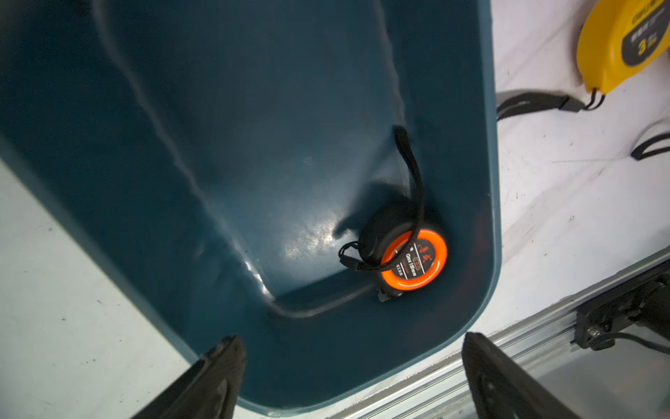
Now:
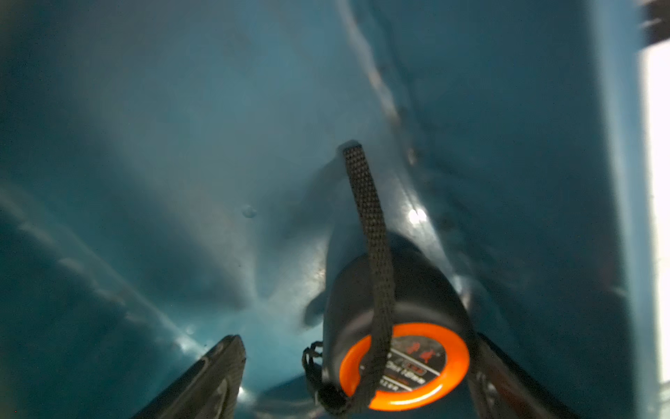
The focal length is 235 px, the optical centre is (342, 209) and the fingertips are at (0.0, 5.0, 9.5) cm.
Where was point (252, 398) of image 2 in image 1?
[271, 297]
